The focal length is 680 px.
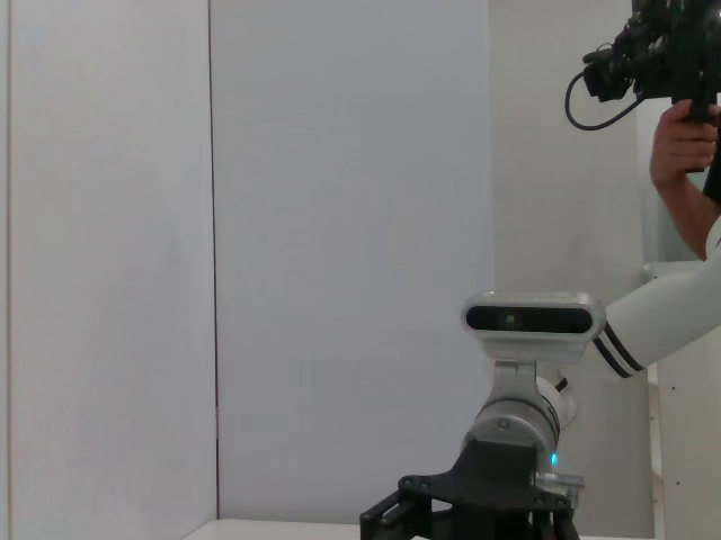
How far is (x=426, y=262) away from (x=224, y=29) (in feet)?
1.527

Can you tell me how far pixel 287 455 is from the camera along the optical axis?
95.8 centimetres

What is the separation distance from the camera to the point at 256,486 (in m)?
0.964

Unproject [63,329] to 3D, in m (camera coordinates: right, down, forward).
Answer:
(-0.276, 0.053, 0.660)

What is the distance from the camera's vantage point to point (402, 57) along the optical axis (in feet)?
3.175

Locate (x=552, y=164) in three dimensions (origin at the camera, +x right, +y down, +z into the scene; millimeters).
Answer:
(514, -280, 1775)

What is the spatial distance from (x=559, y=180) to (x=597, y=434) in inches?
25.58

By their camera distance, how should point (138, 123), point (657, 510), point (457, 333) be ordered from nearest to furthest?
point (138, 123), point (457, 333), point (657, 510)

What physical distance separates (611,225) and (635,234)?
6.7 centimetres

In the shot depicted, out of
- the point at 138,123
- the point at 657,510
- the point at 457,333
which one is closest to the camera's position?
the point at 138,123

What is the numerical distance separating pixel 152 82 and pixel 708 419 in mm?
1523

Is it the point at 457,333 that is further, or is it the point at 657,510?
the point at 657,510

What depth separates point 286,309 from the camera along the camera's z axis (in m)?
0.976

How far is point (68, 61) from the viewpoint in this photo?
68.8cm

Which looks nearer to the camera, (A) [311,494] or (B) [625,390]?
(A) [311,494]

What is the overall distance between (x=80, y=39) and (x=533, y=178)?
1304 millimetres

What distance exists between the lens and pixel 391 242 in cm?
94.8

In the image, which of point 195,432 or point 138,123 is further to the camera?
point 195,432

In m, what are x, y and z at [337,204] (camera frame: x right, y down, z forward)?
(-0.022, -0.098, 0.971)

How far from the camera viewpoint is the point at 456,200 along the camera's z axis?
932 millimetres

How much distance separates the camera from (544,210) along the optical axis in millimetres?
1771

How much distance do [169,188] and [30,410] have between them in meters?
0.361

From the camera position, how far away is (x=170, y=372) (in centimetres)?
86.2
